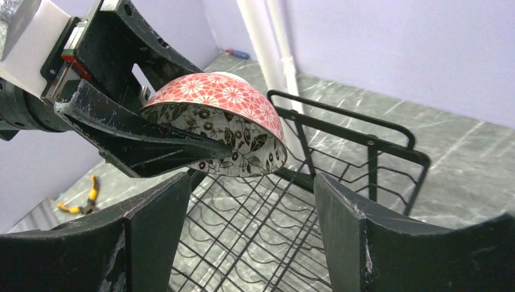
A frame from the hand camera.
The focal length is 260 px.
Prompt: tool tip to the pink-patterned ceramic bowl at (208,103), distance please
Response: 5.2 cm

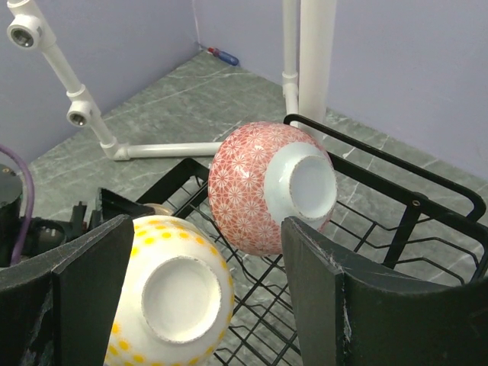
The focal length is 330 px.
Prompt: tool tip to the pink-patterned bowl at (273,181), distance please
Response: 9.7 cm

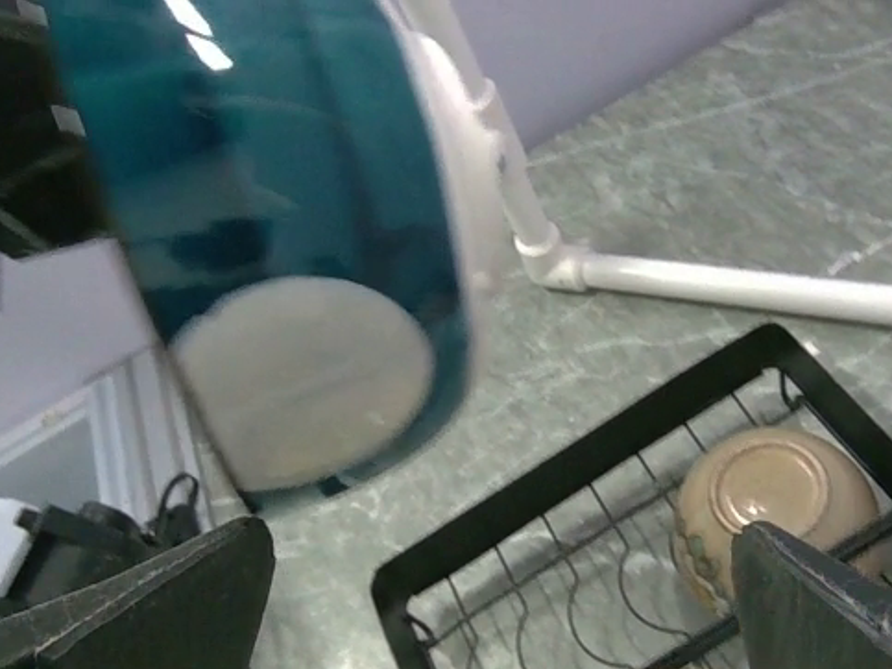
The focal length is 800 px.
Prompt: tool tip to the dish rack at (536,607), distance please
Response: 36.3 cm

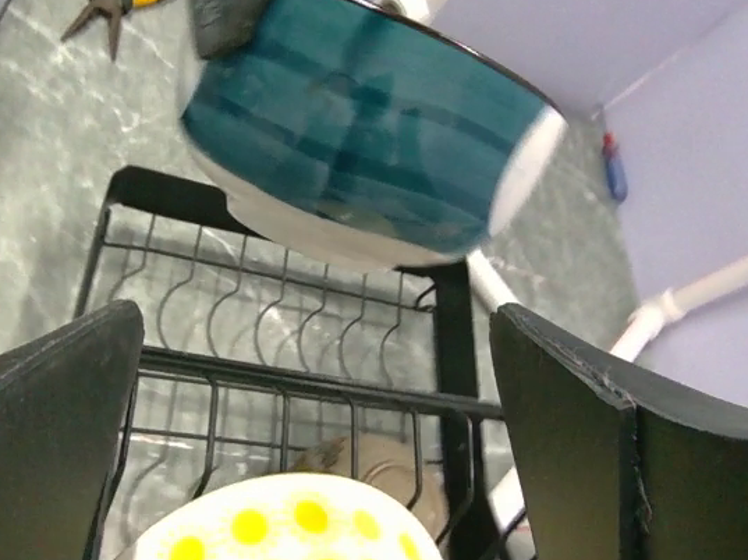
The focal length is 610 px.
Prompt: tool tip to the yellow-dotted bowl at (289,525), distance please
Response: 5.4 cm

